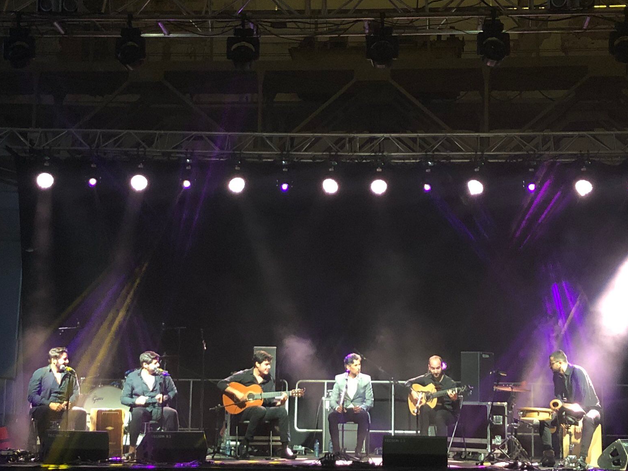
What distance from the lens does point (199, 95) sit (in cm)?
1517

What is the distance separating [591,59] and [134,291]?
7667 mm

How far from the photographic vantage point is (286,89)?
547 inches

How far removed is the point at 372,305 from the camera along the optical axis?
1322cm

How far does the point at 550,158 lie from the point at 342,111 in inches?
135

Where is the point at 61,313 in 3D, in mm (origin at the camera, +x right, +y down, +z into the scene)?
(-3748, 1155, 13005)

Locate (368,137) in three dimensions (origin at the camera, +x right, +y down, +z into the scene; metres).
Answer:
(0.78, -1.40, 12.36)

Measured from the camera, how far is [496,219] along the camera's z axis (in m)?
13.1

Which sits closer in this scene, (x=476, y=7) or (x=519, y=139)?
(x=476, y=7)

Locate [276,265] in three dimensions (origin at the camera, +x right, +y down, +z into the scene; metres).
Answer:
(-0.57, 0.46, 13.30)

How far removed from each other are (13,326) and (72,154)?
3.69 metres

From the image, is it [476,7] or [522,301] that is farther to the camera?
[522,301]

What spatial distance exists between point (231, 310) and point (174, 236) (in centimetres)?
142

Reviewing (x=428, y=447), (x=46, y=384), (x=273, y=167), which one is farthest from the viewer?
(x=273, y=167)

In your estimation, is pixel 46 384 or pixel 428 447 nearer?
pixel 428 447

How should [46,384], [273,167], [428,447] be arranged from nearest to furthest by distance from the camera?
1. [428,447]
2. [46,384]
3. [273,167]

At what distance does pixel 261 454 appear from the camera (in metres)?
10.9

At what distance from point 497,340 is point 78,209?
6.64 meters

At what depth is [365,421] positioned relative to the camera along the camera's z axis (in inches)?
444

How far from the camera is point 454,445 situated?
454 inches

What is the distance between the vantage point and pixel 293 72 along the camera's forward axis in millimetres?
13268

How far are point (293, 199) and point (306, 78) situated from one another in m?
1.91

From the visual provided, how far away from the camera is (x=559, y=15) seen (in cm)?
1014
